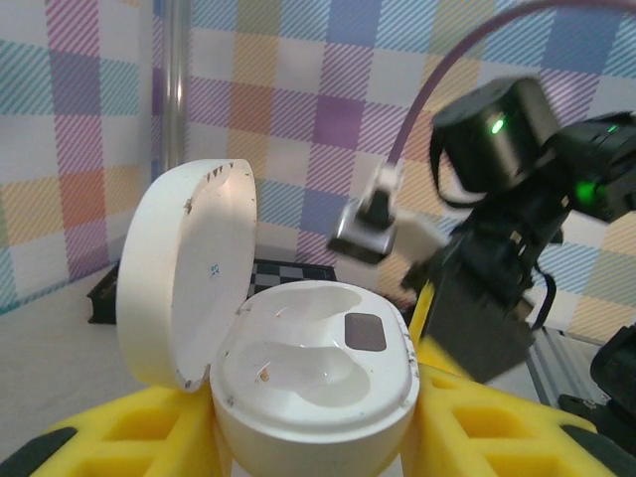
Query: i need the depth for point column 382, row 284
Use a full sentence.
Result: From the viewpoint of this photo, point column 382, row 284 is 780 millimetres away.
Query: Assess if point column 430, row 356 is at a larger distance from the camera than point column 634, row 301. Answer yes or no.
Result: No
Query: I need the actual distance from the charging case at column 318, row 378 to point column 62, row 112, not the on-screen one. Use a full sentence.
Result: distance from the charging case at column 318, row 378 to point column 62, row 112 is roughly 662 millimetres
Query: Point column 62, row 112 or the charging case at column 318, row 378: which one is farther away from the camera? Use a full sentence.
Result: Of point column 62, row 112 and the charging case at column 318, row 378, the one sitting further away is point column 62, row 112.
Query: Point column 447, row 139 — depth? Tell me briefly.
Result: The depth of point column 447, row 139 is 258 millimetres.
Query: Depth to point column 17, row 397, please. Use a full sentence.
Result: Seen from the camera, point column 17, row 397 lies at a depth of 395 millimetres.
Query: What distance is there between point column 447, row 139 and point column 318, row 300? Use a full sentence.
Result: Going straight from point column 447, row 139 to point column 318, row 300 covers 204 millimetres.
